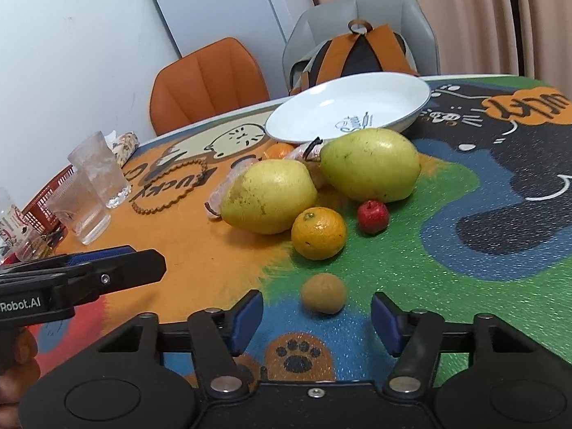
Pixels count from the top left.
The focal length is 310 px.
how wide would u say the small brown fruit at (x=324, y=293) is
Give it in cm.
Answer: approximately 2.8cm
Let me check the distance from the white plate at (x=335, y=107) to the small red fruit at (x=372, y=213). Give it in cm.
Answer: approximately 24.2cm
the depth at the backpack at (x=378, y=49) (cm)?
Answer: approximately 66.2cm
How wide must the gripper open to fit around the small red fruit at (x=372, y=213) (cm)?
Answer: approximately 2.4cm
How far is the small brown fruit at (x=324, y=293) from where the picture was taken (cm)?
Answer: approximately 18.1cm
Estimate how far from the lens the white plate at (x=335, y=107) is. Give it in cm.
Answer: approximately 40.6cm
